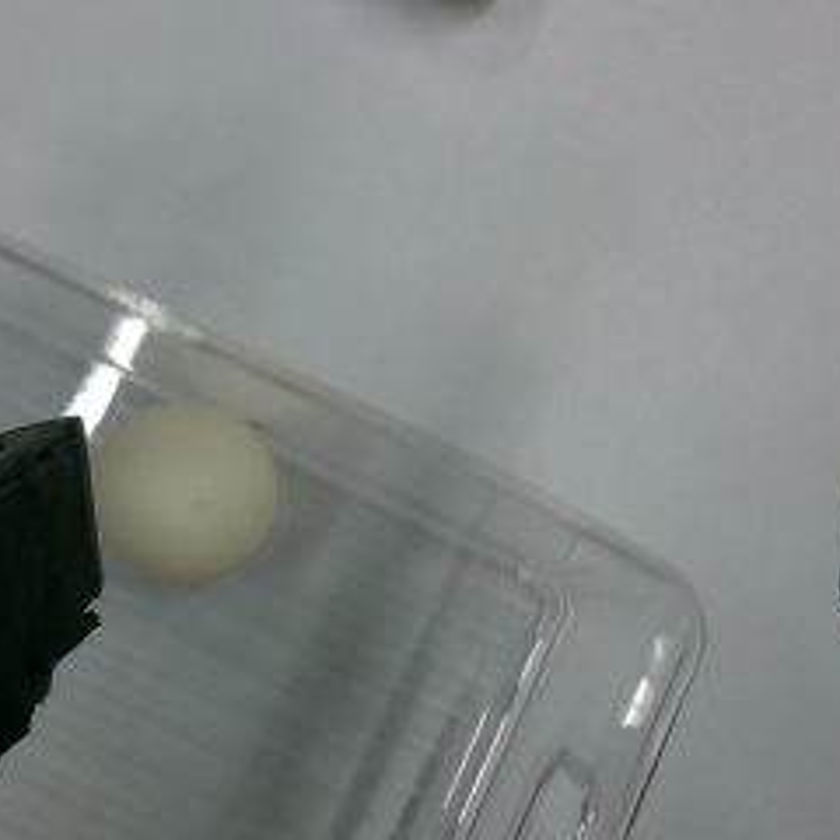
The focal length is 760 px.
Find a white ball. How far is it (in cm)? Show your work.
Location: (183, 463)
Endpoints: (187, 404), (187, 582)
Apparent size = 582 - 404 = 178 px
Actual size ≈ 4.3 cm
Depth = focal length * actual size / apparent size = 760 * 4.3 / 178 = 18.4 cm
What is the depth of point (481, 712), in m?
0.19
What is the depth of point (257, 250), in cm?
20.2
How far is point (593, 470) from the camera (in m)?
0.20
